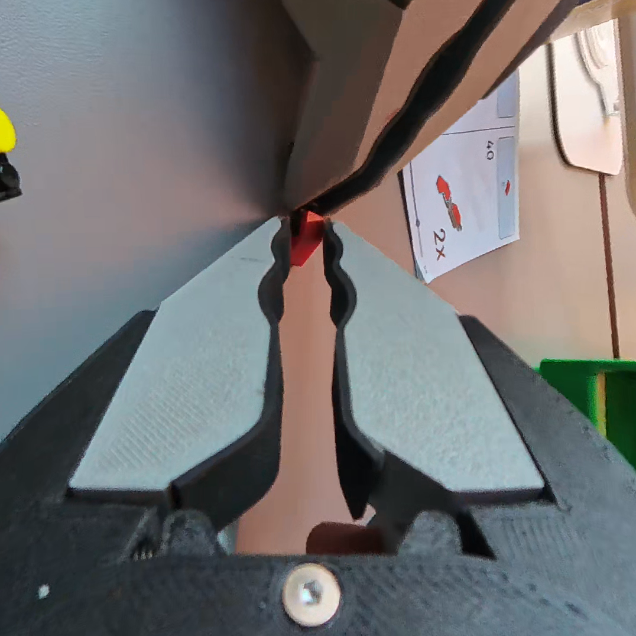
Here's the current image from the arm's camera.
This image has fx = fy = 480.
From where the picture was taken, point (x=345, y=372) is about 3 inches away.
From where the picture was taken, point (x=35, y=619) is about 2 inches away.
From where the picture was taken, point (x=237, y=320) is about 4 inches away.
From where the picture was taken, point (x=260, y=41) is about 6 inches away.
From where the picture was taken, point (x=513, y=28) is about 5 inches away.
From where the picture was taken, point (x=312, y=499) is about 7 inches away.
